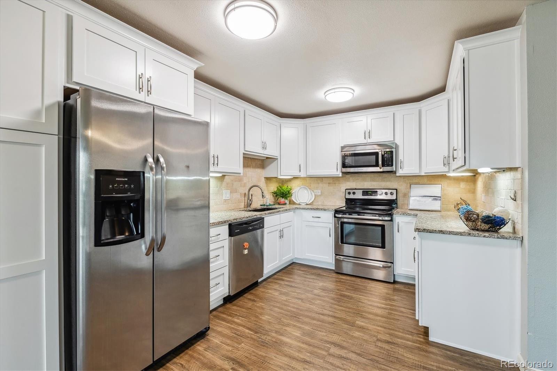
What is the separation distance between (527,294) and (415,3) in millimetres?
2005

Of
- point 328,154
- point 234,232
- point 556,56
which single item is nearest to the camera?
point 556,56

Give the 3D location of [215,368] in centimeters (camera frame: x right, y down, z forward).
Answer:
(-43, 126, 173)

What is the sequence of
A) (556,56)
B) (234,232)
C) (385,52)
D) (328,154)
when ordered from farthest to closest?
(328,154), (234,232), (385,52), (556,56)

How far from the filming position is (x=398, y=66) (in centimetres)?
250

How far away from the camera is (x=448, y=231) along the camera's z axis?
1.94m

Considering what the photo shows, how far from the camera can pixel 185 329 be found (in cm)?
192

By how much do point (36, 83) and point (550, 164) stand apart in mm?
3031

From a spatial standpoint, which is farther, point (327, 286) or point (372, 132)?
point (372, 132)

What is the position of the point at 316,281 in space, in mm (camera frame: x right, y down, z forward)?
(501, 1255, 3314)

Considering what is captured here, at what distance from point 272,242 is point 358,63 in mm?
2327

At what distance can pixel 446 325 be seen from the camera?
1.97m

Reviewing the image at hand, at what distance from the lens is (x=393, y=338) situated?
206cm

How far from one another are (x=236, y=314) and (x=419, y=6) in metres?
2.89

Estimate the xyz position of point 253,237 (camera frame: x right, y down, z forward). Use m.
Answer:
(-0.29, 0.61, 2.98)

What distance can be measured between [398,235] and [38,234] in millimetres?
3459

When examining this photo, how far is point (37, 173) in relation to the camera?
1.34 metres

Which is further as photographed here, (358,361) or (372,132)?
(372,132)

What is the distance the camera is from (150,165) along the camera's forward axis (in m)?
1.62

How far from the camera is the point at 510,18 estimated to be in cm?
179

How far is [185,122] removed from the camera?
1897 mm

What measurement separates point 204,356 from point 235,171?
195 cm

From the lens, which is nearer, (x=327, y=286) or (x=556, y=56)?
(x=556, y=56)
